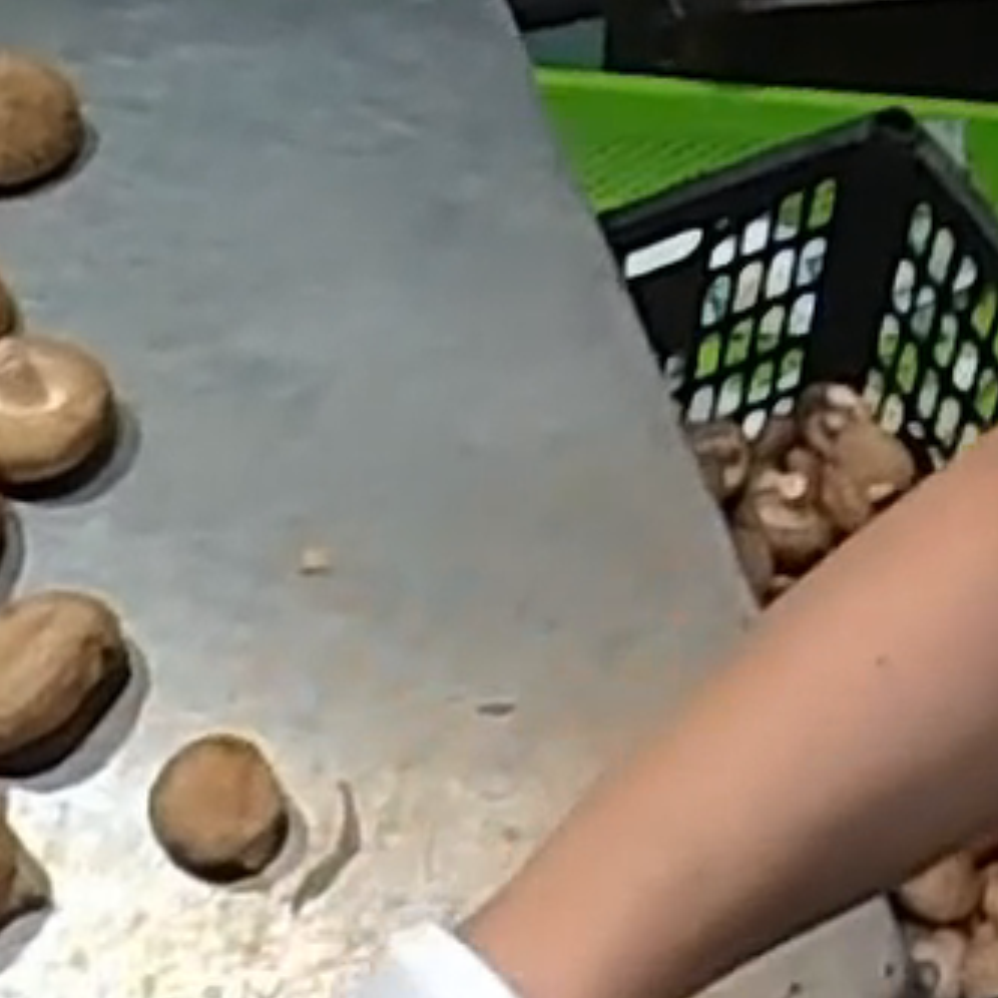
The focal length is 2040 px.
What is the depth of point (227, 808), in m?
0.569
